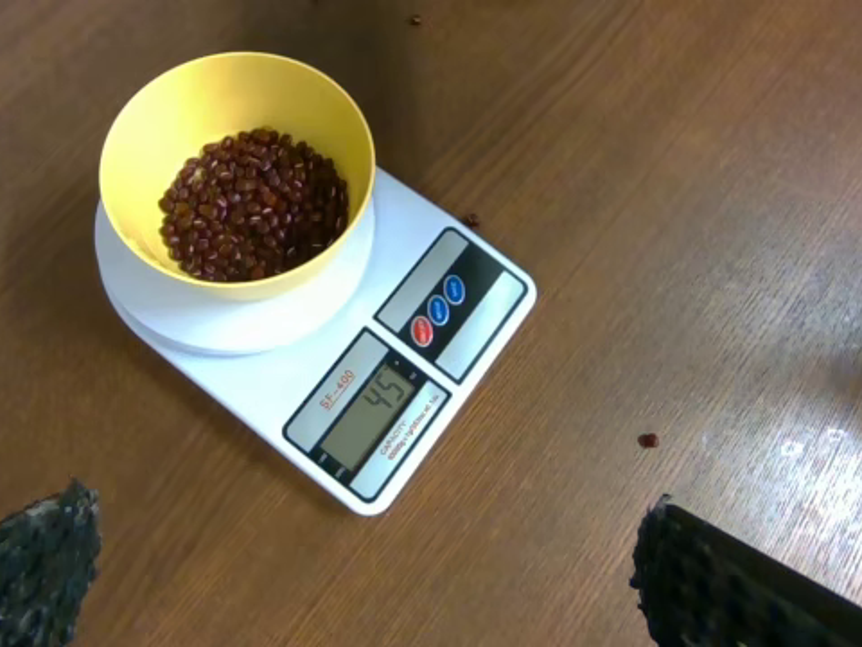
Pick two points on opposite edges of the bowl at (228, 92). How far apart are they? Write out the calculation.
Real size ~ 11.9 cm
Edge pixels: (165, 274), (309, 66)
Size in the image = sqrt((309 - 165)**2 + (274 - 66)**2) = 253 px
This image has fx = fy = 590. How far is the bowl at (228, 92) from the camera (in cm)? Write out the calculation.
Depth = focal length * real size / size in the image = 590 * 11.9 / 253 = 27.8 cm
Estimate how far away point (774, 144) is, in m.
0.37
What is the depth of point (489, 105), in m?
0.37
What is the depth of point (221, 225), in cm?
28.3
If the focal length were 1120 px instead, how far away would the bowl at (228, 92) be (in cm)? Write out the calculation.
Depth = focal length * real size / size in the image = 1120 * 11.9 / 253 = 52.7 cm
